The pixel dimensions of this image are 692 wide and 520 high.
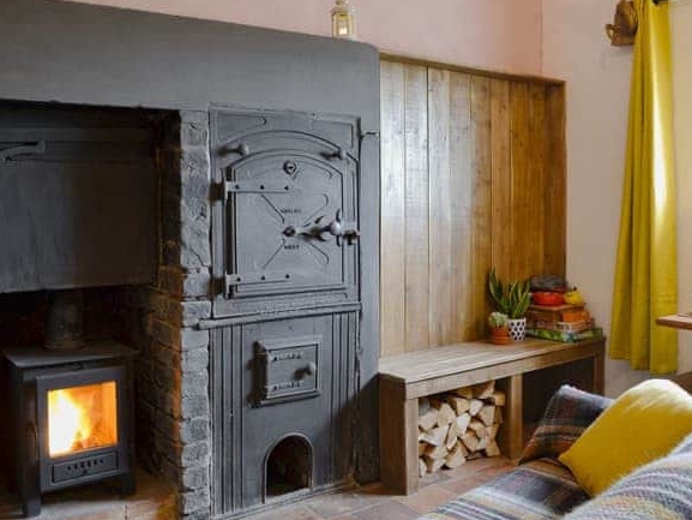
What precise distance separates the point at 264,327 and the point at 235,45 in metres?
1.07

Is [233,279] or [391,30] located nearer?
[233,279]

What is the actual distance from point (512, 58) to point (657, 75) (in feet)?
2.48

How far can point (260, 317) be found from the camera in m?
2.93

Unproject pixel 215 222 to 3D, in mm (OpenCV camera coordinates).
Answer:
(-483, -137, 2801)

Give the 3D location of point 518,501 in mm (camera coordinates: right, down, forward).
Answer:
(450, 628, 1983)

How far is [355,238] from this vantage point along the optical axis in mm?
3175

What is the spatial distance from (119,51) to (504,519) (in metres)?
1.88

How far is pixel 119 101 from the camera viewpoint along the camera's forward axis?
2.55m

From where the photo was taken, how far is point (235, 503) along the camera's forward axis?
9.59 ft

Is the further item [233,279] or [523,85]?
[523,85]

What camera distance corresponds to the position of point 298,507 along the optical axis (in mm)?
3041

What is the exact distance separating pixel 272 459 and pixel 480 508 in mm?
1625

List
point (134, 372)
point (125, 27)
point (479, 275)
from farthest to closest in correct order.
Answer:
point (479, 275)
point (134, 372)
point (125, 27)

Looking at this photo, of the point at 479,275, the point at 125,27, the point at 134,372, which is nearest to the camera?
the point at 125,27

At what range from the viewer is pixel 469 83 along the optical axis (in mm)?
3861

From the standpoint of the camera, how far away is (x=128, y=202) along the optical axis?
9.12 ft

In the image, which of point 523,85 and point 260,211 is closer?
point 260,211

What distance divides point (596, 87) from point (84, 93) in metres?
2.67

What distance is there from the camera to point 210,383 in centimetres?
284

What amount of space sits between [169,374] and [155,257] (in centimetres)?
44

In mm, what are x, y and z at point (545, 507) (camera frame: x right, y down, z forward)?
(509, 632, 1949)

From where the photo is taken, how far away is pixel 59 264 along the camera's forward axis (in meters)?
2.63
